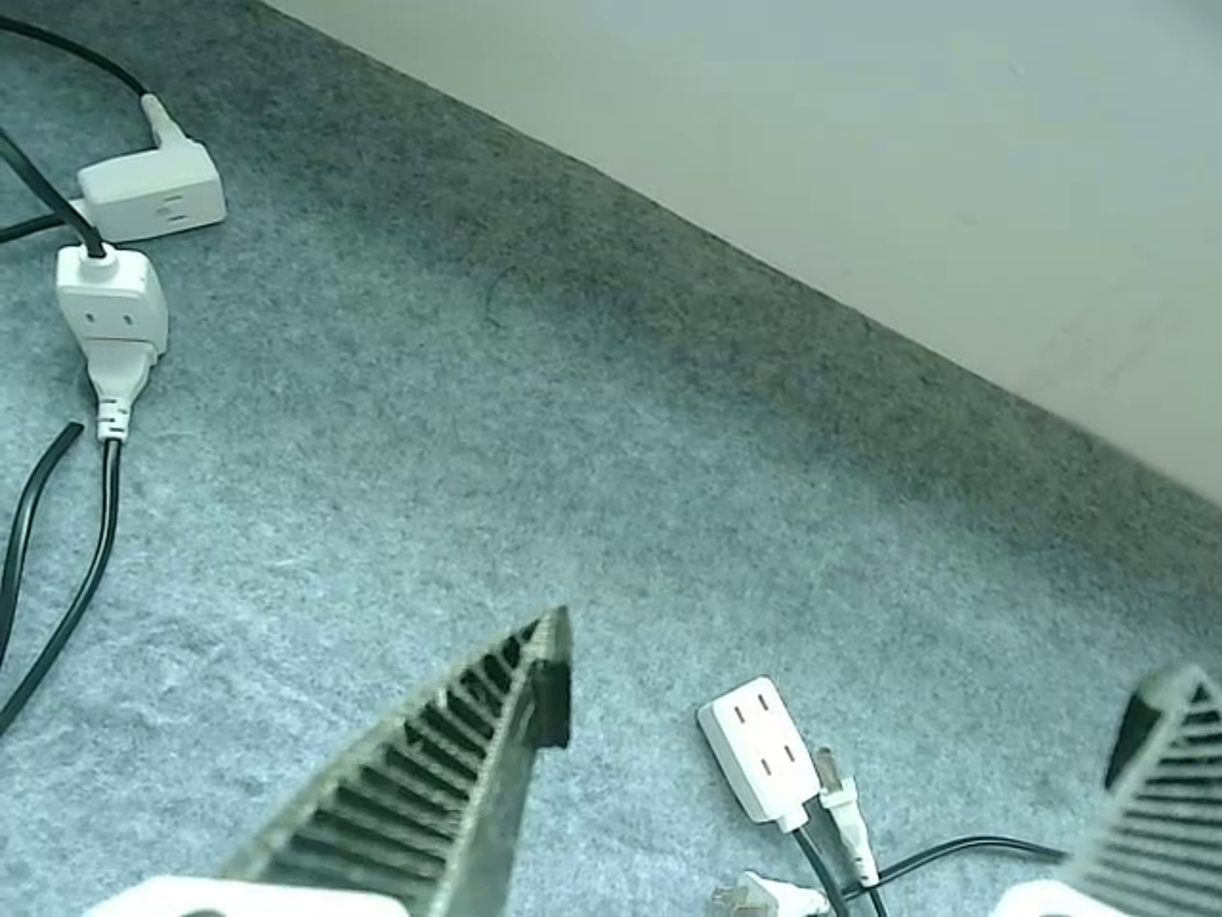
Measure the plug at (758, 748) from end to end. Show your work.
Real size ≈ 5.6 cm
Edges: (731, 693), (798, 826)
Size in the image = √((798 - 731)² + (826 - 693)²) = 149 px
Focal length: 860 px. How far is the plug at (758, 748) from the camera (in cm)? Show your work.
Depth = focal length · real size / size in the image = 860 · 5.6 / 149 = 32.3 cm
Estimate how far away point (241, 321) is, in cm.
36.0
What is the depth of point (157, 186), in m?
0.351
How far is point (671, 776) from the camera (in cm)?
34.4
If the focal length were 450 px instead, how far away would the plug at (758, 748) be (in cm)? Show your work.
Depth = focal length · real size / size in the image = 450 · 5.6 / 149 = 16.9 cm
